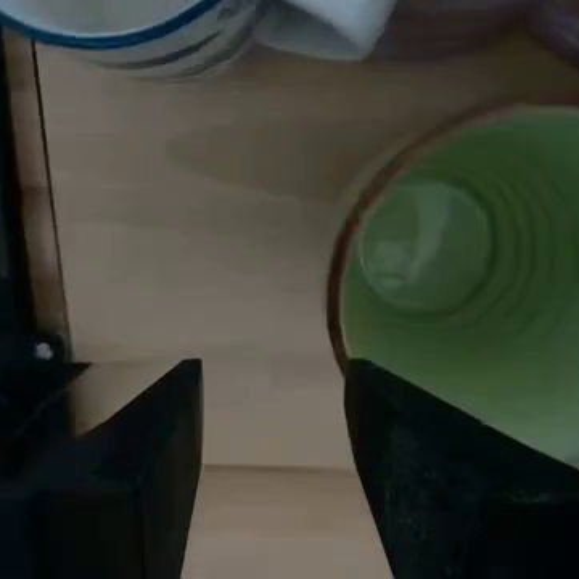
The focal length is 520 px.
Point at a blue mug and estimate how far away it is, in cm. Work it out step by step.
Position in the image: (160, 39)
Edge pixels: (31, 40), (377, 40)
Apparent size = 377 - 31 = 346 px
Physical size ≈ 7.7 cm
Depth = focal length * physical size / apparent size = 520 * 7.7 / 346 = 11.6 cm
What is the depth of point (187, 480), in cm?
8.8
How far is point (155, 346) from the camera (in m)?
0.23
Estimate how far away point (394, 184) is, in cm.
20.7
